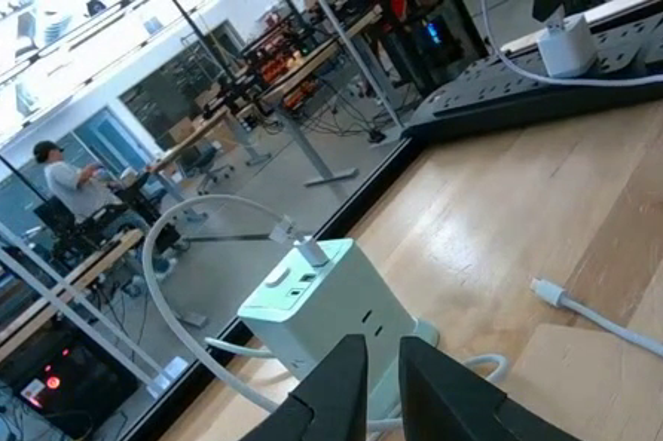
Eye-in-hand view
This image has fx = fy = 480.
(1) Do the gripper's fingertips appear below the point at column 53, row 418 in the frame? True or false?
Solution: false
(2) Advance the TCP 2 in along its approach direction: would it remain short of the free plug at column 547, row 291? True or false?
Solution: true
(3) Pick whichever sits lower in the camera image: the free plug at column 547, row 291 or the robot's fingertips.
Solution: the robot's fingertips
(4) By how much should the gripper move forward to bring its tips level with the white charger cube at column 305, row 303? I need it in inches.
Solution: approximately 5.3 in
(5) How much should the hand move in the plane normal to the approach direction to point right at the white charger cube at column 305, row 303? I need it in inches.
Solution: left: 1.1 in / down: 1.9 in
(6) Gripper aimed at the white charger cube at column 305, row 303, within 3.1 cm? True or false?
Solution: false
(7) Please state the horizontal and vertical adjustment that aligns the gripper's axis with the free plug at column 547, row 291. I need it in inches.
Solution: right: 4.1 in / down: 1.8 in
